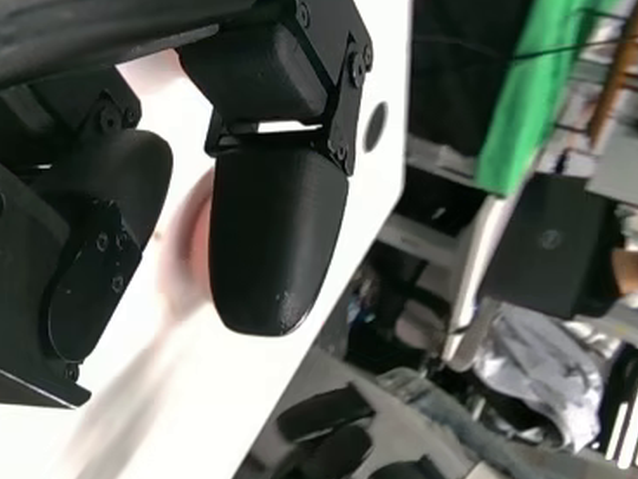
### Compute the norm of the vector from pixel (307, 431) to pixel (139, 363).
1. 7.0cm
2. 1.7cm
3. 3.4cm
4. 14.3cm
4. 14.3cm

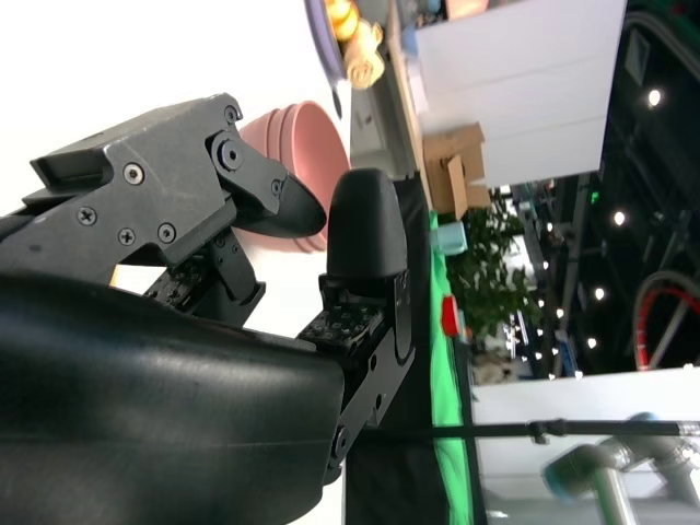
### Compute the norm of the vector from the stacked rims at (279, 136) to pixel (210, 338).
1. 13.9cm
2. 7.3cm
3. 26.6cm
3. 26.6cm

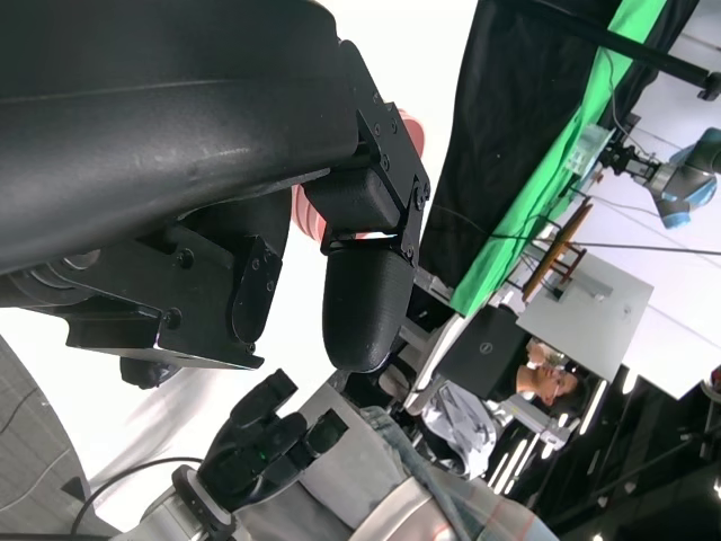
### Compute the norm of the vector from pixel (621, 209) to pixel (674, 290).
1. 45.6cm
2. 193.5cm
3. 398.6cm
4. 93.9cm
1. 45.6cm

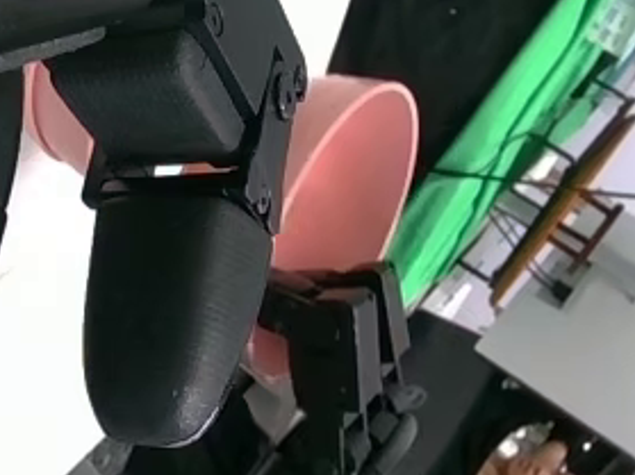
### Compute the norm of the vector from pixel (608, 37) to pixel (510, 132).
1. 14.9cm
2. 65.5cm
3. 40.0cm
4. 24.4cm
1. 14.9cm

